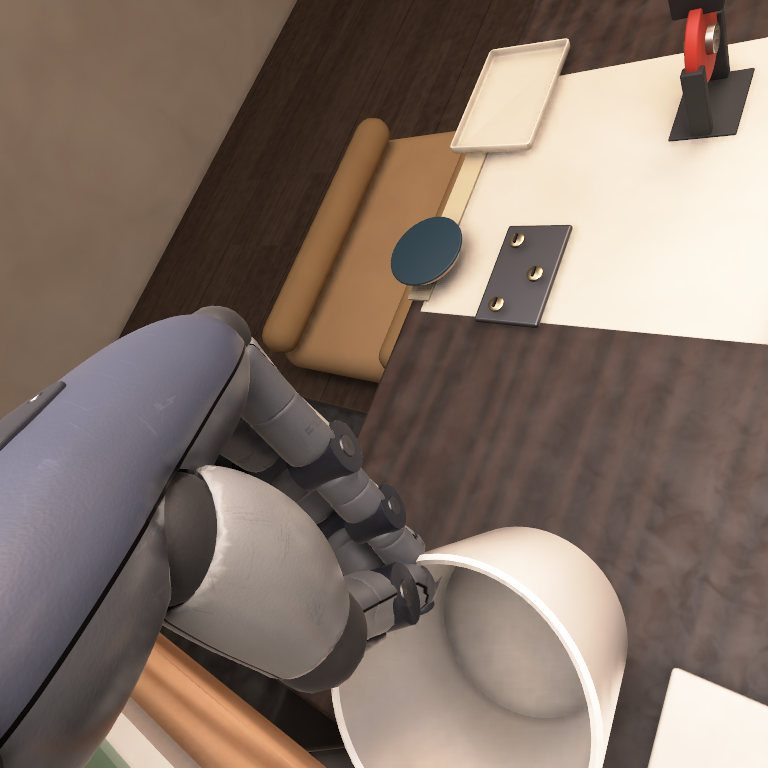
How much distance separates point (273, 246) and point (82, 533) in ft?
9.077

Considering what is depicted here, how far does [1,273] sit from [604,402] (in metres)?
2.886

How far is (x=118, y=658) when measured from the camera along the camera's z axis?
0.245 feet

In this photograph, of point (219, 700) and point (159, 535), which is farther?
point (219, 700)

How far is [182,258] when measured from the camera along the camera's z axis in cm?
314.4

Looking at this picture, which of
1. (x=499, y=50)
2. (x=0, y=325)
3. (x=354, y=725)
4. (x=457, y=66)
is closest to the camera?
(x=354, y=725)

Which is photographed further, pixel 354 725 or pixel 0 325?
pixel 0 325

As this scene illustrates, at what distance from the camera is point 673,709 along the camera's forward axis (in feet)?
1.869

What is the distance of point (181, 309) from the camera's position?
2.933 meters

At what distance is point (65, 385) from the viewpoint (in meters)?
0.105

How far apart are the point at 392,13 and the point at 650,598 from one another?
3210 millimetres

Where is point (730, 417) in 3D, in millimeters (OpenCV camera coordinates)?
(403, 39, 674)

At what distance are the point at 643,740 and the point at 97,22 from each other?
3528mm

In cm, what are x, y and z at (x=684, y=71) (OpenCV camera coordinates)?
(39.6, -41.2, 76.3)

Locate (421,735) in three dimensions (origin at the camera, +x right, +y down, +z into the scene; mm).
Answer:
(13, 125, 205)

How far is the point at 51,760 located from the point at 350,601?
67 millimetres

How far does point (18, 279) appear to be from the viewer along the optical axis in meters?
2.754

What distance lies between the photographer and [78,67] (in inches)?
110.62

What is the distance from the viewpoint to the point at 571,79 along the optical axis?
1032 millimetres

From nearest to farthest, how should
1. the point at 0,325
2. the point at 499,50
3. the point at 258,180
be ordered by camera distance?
the point at 499,50, the point at 0,325, the point at 258,180

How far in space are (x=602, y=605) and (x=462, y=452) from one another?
650 millimetres

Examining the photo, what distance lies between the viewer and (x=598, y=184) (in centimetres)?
90.8

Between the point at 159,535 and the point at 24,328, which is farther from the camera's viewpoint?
the point at 24,328
